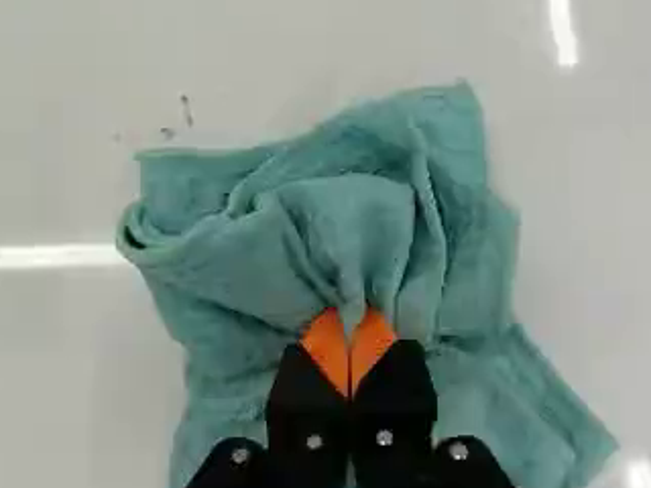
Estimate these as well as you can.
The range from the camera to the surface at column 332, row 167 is 0.188 m.
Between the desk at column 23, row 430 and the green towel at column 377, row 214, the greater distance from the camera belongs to the desk.
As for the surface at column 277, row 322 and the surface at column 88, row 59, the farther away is the surface at column 88, row 59.
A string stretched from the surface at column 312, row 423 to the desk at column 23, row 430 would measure 0.158 m.
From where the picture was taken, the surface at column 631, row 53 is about 0.241 m away.
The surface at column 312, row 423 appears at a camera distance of 0.126 m.
